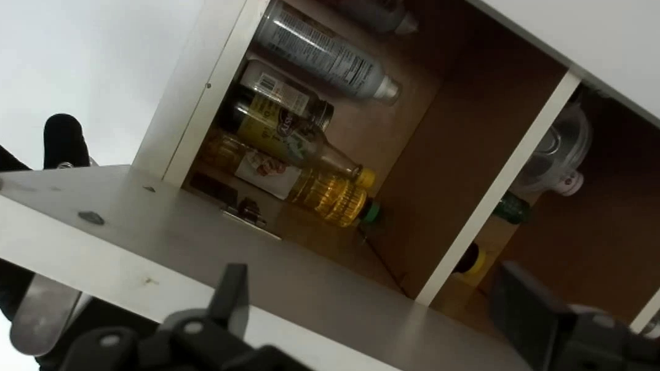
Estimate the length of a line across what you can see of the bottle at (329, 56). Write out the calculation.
Real size ≈ 5.2 cm
Endpoints: (318, 76), (341, 37)
Apparent size = √((341 - 318)² + (76 - 37)²) = 45 px
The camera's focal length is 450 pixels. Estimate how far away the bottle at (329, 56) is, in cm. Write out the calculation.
Depth = focal length × real size / apparent size = 450 × 5.2 / 45 = 52.0 cm
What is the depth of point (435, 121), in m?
0.66
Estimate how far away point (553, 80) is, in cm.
44.9
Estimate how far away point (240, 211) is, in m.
0.46
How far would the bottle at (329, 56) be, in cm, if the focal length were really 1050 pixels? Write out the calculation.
Depth = focal length × real size / apparent size = 1050 × 5.2 / 45 = 121.3 cm
